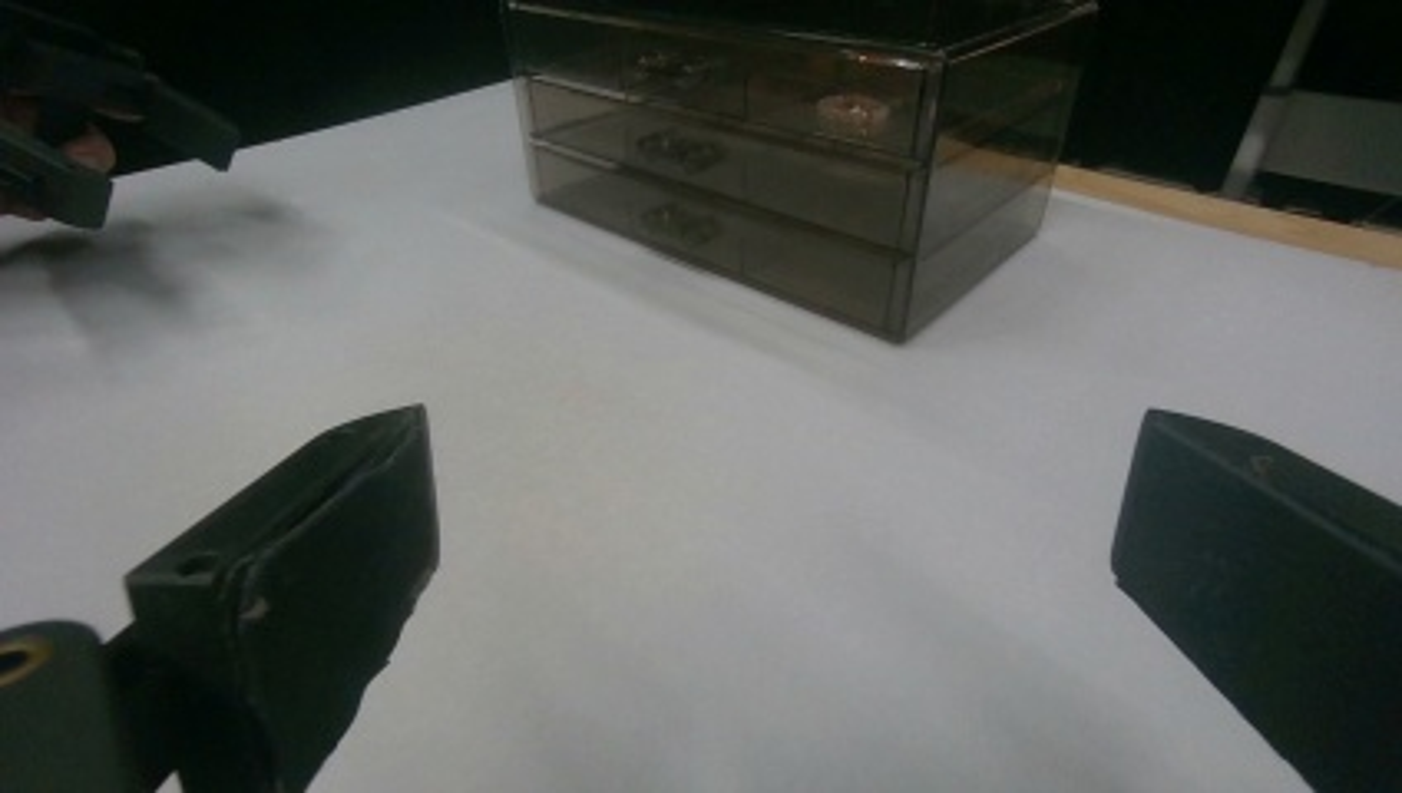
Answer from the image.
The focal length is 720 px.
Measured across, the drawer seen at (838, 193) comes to 26 millimeters.
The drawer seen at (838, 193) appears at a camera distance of 264 millimeters.
